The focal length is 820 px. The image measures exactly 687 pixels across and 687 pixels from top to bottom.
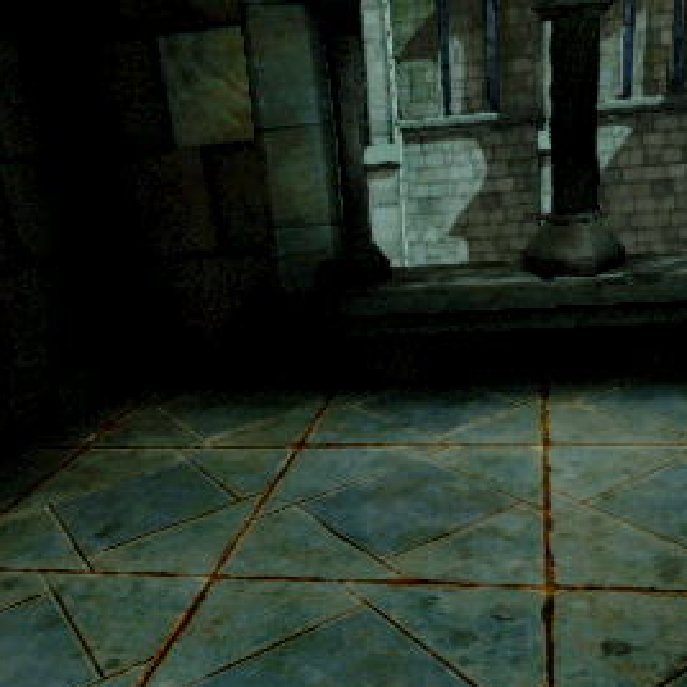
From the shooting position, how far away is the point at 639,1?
56.0 feet

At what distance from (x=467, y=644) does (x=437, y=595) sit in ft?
0.67

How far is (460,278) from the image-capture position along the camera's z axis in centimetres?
343

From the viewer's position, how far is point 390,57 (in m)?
18.1

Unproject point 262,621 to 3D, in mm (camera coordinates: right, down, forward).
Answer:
(-192, 673, 1909)

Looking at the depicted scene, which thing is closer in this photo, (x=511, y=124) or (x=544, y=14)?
(x=544, y=14)

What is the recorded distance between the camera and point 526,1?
17483mm

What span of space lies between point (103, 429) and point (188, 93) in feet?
4.55

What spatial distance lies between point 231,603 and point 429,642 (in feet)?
1.72

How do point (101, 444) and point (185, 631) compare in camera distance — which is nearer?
point (185, 631)

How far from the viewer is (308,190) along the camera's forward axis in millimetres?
3391

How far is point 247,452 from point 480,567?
1.15 meters

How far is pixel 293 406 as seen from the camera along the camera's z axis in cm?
337

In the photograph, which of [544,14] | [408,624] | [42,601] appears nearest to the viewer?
[408,624]

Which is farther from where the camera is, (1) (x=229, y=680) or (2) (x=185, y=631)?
(2) (x=185, y=631)

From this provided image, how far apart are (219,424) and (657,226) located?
16.5 meters

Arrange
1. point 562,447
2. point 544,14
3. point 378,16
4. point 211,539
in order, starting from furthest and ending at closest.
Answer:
point 378,16, point 544,14, point 562,447, point 211,539

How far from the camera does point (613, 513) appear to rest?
2.24 m

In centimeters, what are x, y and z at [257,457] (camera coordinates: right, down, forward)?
(-30, 42, 289)

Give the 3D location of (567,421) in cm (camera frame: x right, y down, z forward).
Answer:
(81, 29, 292)

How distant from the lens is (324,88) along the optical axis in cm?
327

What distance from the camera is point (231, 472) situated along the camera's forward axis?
278 cm

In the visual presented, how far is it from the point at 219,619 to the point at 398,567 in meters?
0.48
